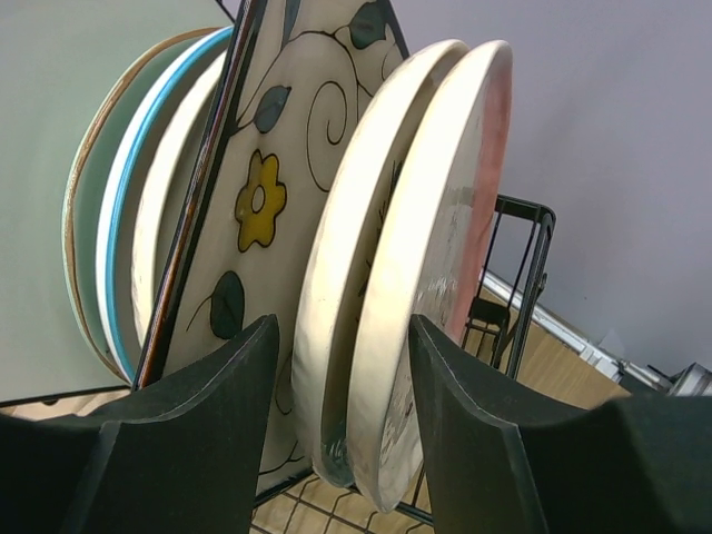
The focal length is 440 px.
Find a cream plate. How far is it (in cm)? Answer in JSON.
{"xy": [350, 289], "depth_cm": 12.5}
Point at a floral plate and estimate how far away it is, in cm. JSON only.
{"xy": [278, 189], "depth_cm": 15.4}
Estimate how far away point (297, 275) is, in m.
0.176
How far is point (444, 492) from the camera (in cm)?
9.2
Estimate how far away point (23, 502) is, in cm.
4.3
